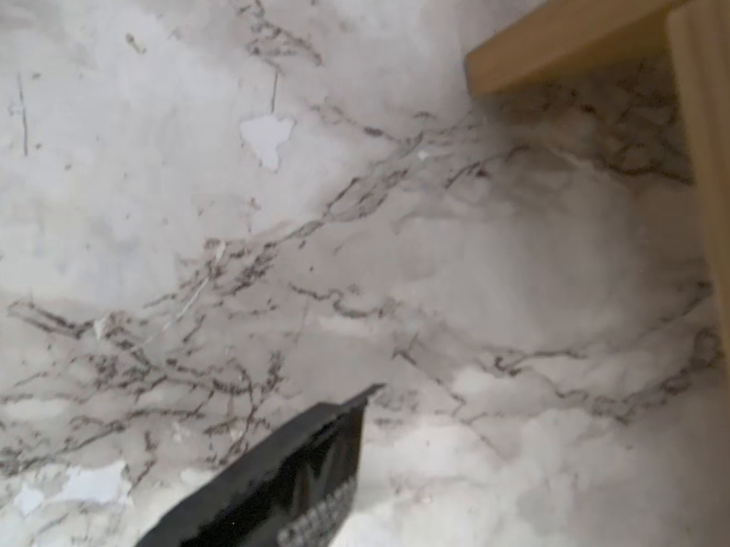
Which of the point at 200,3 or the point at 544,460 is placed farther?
the point at 544,460

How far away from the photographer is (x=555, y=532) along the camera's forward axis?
0.169 meters

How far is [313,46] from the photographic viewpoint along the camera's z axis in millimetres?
150

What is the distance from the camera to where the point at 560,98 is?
0.176m

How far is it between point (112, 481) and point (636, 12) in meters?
0.159

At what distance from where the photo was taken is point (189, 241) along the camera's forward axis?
134 mm

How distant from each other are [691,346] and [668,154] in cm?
5.9

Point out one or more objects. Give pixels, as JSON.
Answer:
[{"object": "black cookie packet", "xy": [257, 516]}]

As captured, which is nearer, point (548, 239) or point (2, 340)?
point (2, 340)

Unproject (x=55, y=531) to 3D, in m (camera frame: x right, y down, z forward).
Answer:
(-0.088, 0.069, 0.117)

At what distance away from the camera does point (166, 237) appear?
5.19 inches

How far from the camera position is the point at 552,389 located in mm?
171

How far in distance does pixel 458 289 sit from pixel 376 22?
0.079 metres

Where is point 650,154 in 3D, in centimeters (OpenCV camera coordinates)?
(8.7, -3.4, 18.6)

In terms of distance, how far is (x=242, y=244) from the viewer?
0.139 meters

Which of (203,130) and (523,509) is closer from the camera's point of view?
(203,130)

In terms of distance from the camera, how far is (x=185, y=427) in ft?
0.429

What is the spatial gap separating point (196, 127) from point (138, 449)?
89mm
